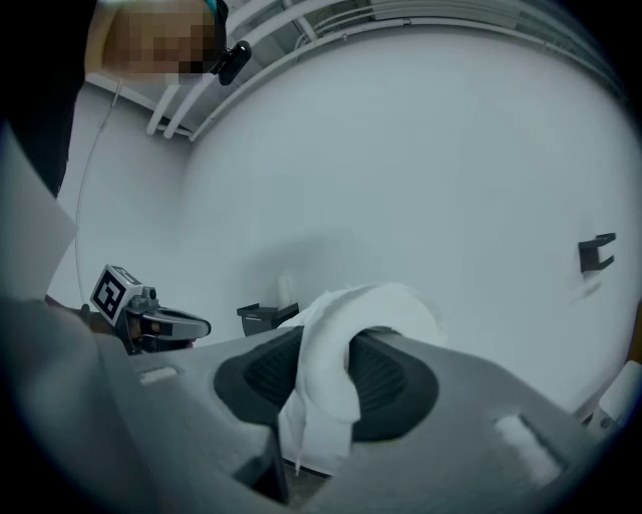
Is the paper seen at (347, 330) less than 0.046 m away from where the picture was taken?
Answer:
no
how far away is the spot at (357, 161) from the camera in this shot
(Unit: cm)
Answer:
about 43.5 cm
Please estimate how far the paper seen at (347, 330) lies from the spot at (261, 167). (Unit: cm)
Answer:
about 73.9 cm
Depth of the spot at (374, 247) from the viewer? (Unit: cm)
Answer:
about 39.3 cm
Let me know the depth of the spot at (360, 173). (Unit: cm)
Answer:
about 42.8 cm
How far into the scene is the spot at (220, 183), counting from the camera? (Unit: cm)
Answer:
about 72.8 cm
